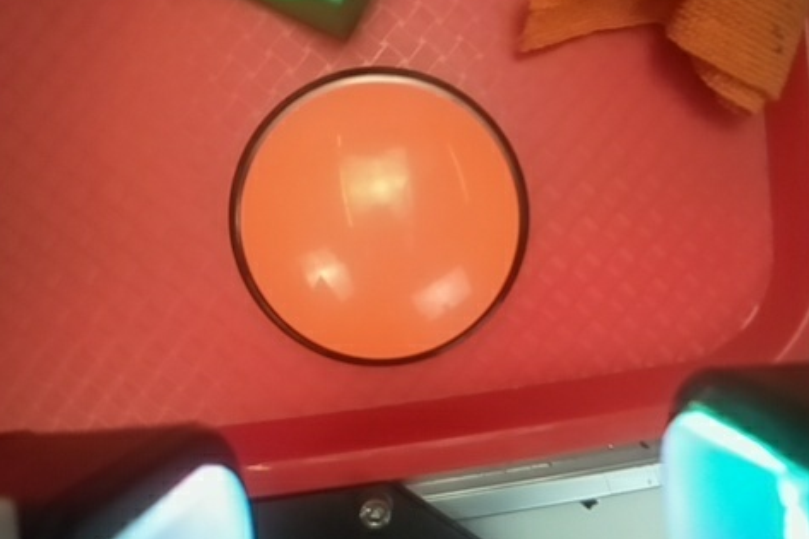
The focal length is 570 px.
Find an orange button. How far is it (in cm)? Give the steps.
Pixel: (378, 192)
Edges: (233, 216), (525, 216)
Span in the image = 525 − 233 = 292 px
Physical span ≈ 7.4 cm
Distance = focal length × physical span / span in the image = 570 × 7.4 / 292 = 14.4 cm
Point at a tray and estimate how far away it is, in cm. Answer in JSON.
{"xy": [112, 81], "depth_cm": 16.0}
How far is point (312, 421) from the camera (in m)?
0.174
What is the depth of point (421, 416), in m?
0.176
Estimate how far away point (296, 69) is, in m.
0.167
